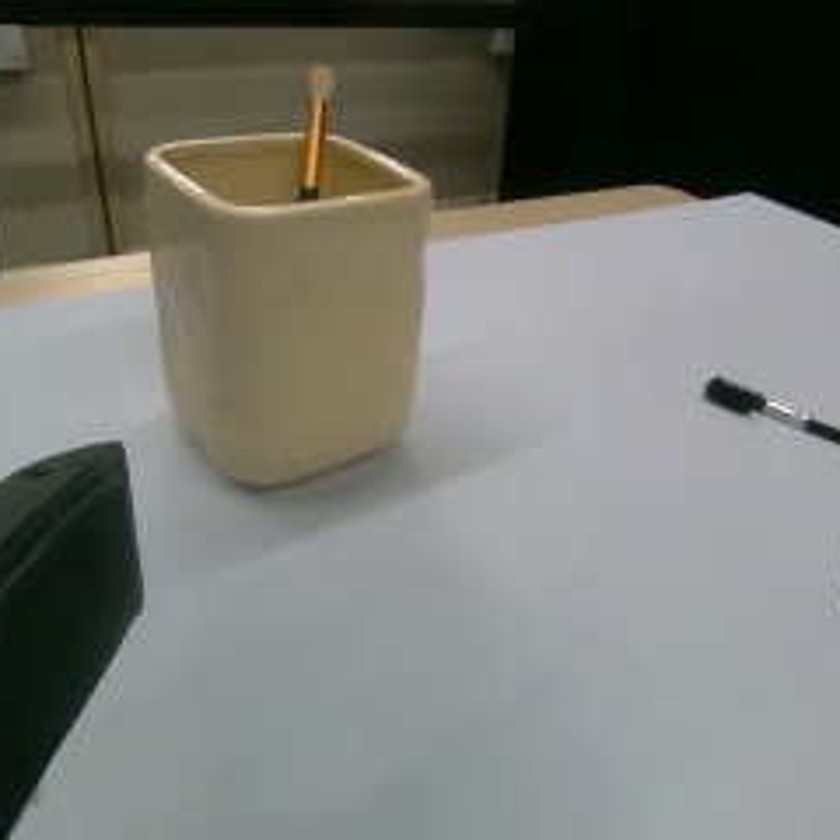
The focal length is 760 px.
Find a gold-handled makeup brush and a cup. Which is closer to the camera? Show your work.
Gold-handled makeup brush: pixel (320, 78), depth ~ 29.4 cm
Cup: pixel (288, 278), depth ~ 23.6 cm
Depths: 23.6 < 29.4
Answer: cup
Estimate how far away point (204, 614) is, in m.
0.237
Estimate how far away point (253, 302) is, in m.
0.236
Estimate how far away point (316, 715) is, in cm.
21.1
